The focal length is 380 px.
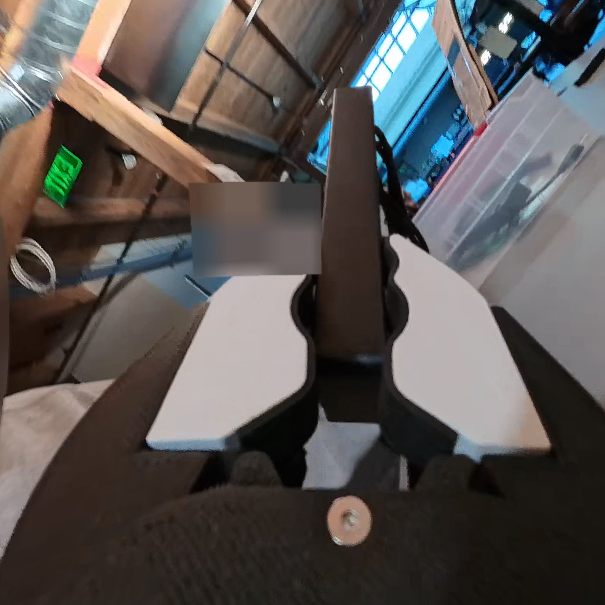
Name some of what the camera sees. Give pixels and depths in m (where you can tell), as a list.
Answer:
- black braided cable (389, 170)
- slim black hub (347, 224): 0.130 m
- clear plastic bin (511, 180)

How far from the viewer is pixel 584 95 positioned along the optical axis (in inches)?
19.90

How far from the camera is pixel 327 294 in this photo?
0.114 metres

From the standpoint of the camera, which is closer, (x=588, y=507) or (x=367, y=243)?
(x=588, y=507)

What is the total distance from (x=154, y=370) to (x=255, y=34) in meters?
5.153

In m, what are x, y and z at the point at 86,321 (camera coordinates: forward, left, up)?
(4.733, 2.371, -0.147)

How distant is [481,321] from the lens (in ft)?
0.284

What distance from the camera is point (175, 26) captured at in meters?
2.193

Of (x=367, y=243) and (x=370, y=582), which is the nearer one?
(x=370, y=582)

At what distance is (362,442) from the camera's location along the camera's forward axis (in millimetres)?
400

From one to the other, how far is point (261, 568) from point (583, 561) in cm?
4.0

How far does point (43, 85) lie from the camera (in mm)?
1942

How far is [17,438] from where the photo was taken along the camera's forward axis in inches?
15.63

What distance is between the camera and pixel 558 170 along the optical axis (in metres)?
0.361

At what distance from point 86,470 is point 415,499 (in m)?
0.051

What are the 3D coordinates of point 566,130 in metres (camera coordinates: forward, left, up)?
(0.348, -0.284, 0.185)

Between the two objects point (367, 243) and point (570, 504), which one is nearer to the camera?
point (570, 504)

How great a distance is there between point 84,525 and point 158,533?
1.3 cm
